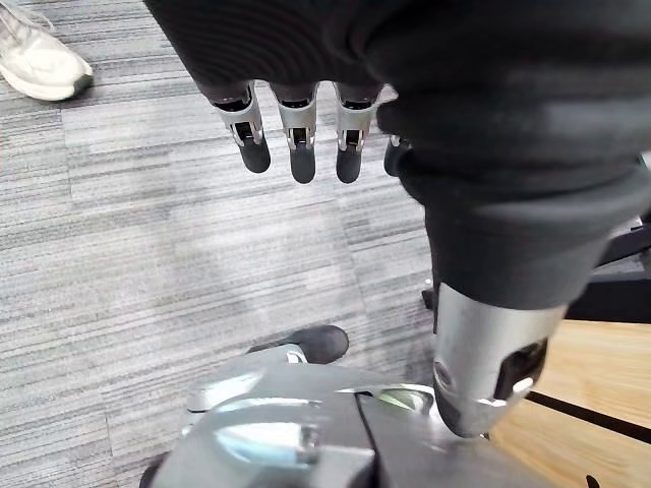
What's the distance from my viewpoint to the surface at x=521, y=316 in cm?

Approximately 6.7 centimetres.

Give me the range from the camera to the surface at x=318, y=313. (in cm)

Approximately 68.0 centimetres.

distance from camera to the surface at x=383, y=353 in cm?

Approximately 69.7 centimetres.

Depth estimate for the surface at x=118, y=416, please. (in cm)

Approximately 58.7 centimetres.

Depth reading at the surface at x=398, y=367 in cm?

Approximately 69.8 centimetres.

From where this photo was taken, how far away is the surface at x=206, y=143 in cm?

Approximately 69.8 centimetres.

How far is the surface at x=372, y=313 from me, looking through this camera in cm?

Approximately 70.8 centimetres.

